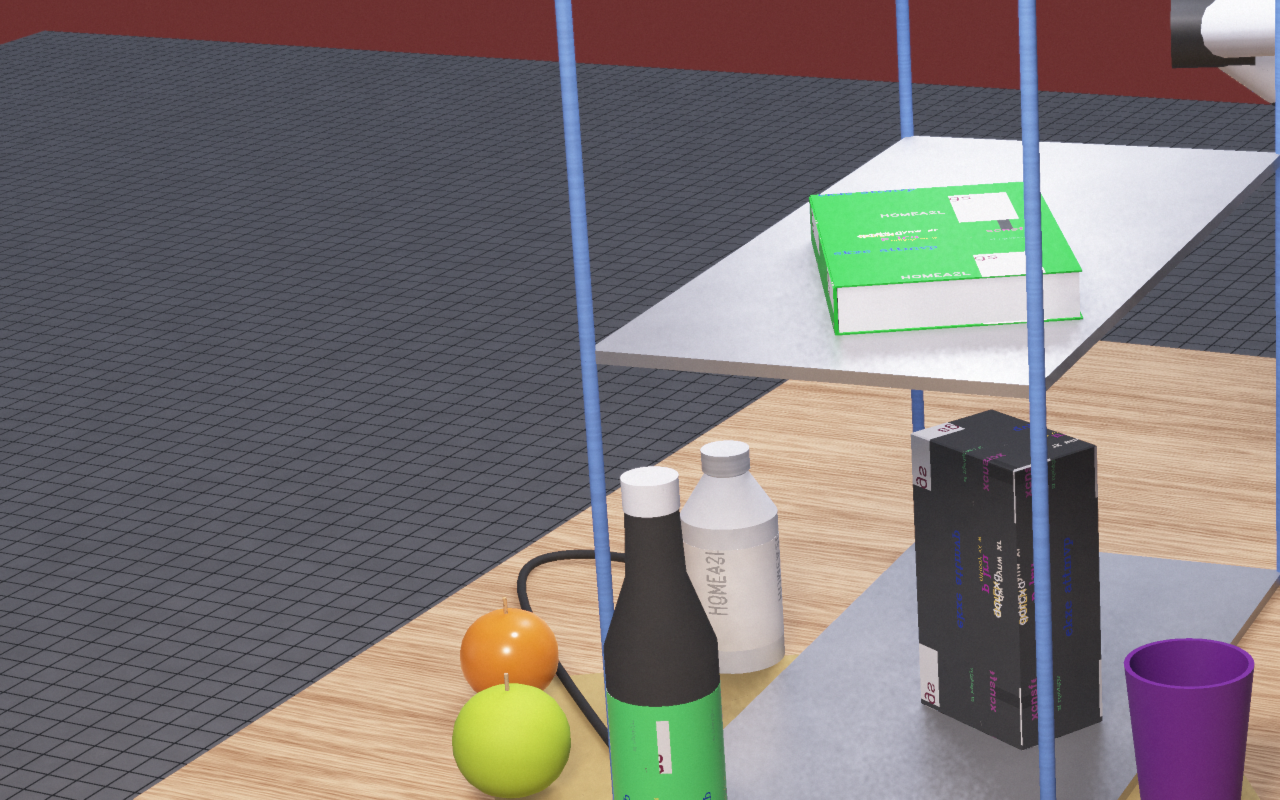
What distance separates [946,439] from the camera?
6.057 ft

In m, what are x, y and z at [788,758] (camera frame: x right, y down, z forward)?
(0.085, 0.206, 1.854)

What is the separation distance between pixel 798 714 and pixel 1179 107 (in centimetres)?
468.3

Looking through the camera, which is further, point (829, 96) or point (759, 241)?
point (829, 96)

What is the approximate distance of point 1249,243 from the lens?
5.46 m

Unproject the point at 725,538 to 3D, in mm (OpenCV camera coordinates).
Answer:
(52, 85, 1967)

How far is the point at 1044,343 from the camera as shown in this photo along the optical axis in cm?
158.2

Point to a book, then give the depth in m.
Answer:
(936,259), 1.718 m

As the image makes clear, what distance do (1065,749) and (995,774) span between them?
0.05 meters

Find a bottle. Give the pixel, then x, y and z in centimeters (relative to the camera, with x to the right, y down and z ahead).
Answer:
(735, 559), at (5.8, 9.8, 197.1)

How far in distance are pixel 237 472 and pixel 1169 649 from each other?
10.033 feet

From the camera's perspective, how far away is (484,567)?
13.887ft

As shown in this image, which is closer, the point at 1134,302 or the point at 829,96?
the point at 1134,302

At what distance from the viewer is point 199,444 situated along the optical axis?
15.731 feet

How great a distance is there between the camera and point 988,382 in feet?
5.25

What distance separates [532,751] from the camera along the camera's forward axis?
5.944 ft

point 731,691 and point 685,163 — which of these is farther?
point 685,163

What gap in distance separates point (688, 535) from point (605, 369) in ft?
9.98

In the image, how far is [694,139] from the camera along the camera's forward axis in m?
6.43
